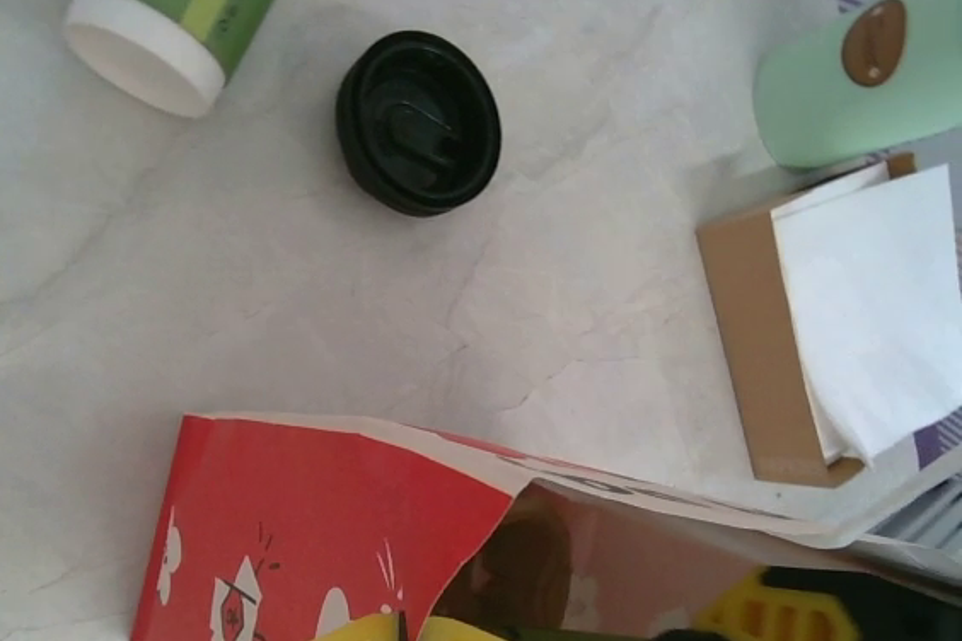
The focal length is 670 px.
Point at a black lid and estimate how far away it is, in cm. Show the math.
Pixel: (418, 118)
Opposite edges: (388, 37), (446, 210)
Span in the image = √((446 - 388)² + (210 - 37)²) = 182 px
Actual span ≈ 8.8 cm
Depth = focal length · actual span / span in the image = 670 · 8.8 / 182 = 32.4 cm
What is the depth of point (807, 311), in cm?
49.1
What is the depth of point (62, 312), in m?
0.290
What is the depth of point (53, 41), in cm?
28.8
